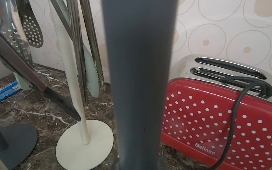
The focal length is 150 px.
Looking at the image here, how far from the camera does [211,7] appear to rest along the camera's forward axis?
39.1 centimetres

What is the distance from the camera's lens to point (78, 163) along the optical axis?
1.131 feet

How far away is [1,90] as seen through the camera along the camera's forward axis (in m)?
0.510

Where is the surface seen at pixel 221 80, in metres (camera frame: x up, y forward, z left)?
(0.008, 0.288, -0.169)

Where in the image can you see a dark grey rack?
(139, 64)

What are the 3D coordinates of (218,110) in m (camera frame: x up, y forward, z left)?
(-0.045, 0.277, -0.157)

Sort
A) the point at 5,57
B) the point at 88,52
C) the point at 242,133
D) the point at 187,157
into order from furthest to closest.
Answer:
the point at 187,157 → the point at 242,133 → the point at 88,52 → the point at 5,57

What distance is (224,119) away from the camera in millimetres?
278

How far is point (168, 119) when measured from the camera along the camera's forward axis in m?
0.351

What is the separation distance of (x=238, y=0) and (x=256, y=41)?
4.62 inches

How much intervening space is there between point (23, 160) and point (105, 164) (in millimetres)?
184

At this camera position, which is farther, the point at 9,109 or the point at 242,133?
the point at 9,109

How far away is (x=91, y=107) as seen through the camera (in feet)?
1.619

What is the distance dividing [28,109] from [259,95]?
601mm

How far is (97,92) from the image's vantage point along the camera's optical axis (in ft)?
0.897

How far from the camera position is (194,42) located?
1.482 feet

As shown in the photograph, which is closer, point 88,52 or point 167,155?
point 88,52

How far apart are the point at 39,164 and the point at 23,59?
0.314 m
